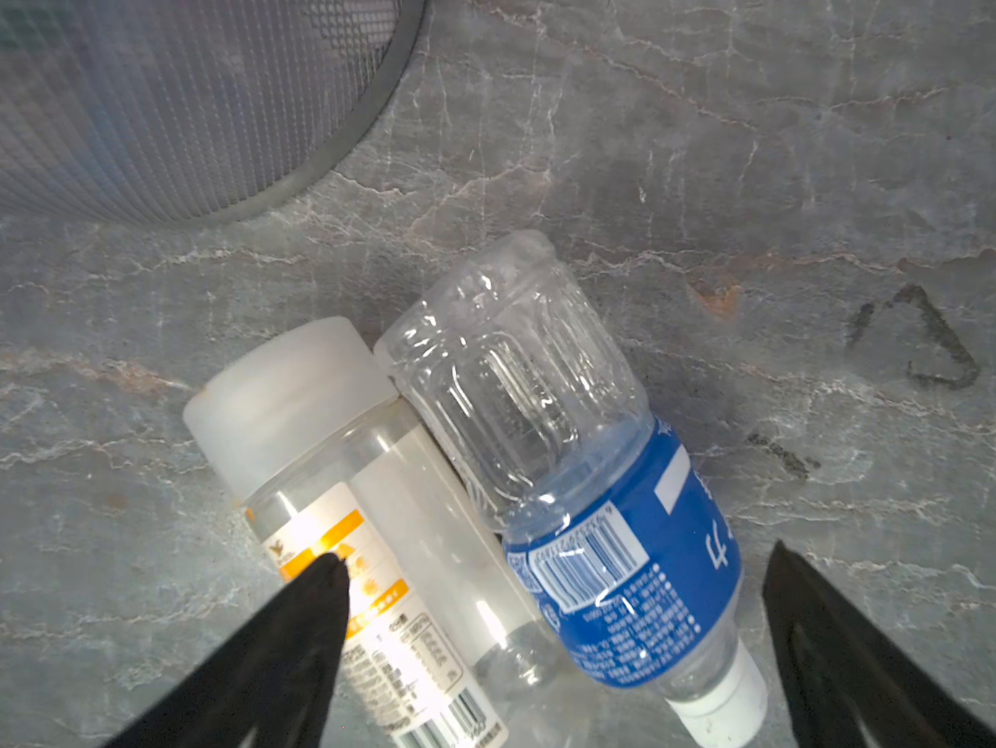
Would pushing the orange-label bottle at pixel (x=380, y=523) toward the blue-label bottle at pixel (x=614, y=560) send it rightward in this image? yes
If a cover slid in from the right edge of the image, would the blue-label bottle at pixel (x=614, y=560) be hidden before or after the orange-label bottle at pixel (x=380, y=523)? before
